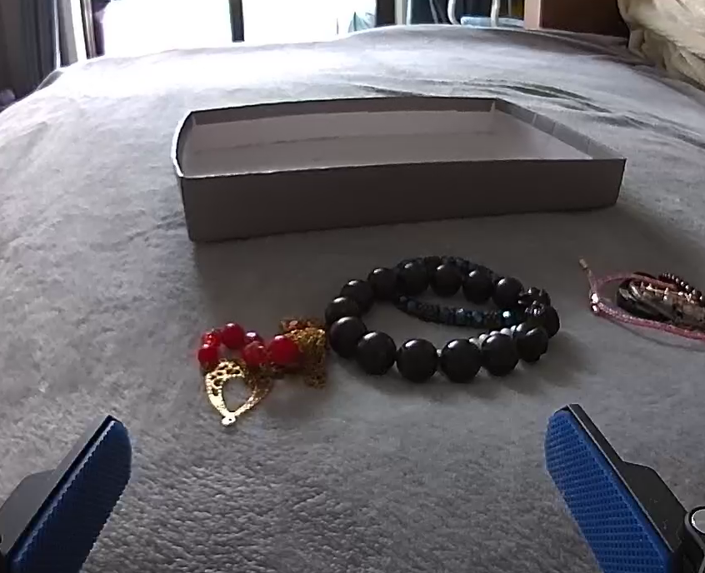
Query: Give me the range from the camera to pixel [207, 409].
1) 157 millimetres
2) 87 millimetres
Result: 1
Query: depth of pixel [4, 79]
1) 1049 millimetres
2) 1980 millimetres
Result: 2
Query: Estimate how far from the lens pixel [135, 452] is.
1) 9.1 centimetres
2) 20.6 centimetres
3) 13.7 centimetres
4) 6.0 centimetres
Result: 3
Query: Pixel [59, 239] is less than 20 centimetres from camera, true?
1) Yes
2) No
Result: 2
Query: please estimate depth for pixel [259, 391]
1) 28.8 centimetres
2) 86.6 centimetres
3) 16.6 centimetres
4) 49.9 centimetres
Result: 3
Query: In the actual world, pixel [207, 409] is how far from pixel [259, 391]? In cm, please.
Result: 1.9 centimetres.
